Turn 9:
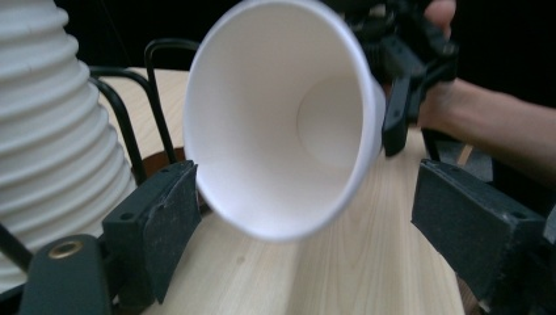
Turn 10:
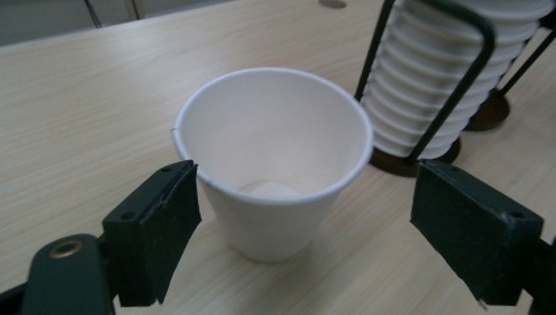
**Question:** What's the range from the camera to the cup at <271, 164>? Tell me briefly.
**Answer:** Roughly 196 millimetres.

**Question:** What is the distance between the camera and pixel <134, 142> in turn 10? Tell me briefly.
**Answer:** 238 millimetres.

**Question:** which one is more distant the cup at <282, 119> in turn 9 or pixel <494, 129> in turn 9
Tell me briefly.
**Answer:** Pixel <494, 129> in turn 9 is further away.

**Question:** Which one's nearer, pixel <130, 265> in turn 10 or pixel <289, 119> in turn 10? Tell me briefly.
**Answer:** Should be pixel <130, 265> in turn 10.

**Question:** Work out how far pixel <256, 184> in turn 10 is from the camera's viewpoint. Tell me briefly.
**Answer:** About 205 millimetres.

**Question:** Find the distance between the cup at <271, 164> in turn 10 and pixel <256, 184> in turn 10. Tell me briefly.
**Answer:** ~21 millimetres

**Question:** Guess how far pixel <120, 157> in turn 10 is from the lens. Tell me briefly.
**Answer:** That's 226 millimetres.

